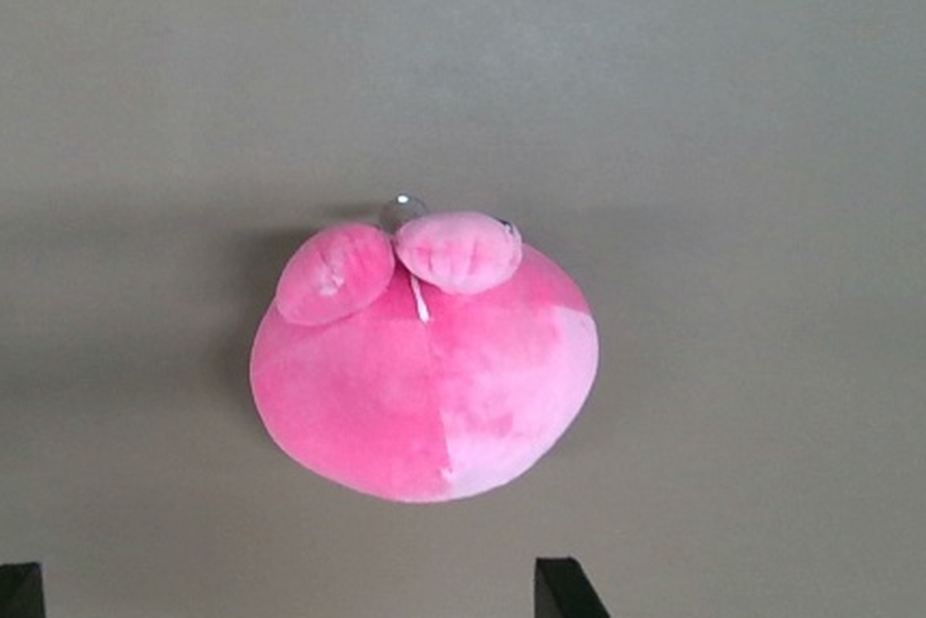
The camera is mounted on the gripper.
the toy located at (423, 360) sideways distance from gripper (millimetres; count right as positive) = +49
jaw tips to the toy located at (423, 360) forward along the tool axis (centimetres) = 22.6
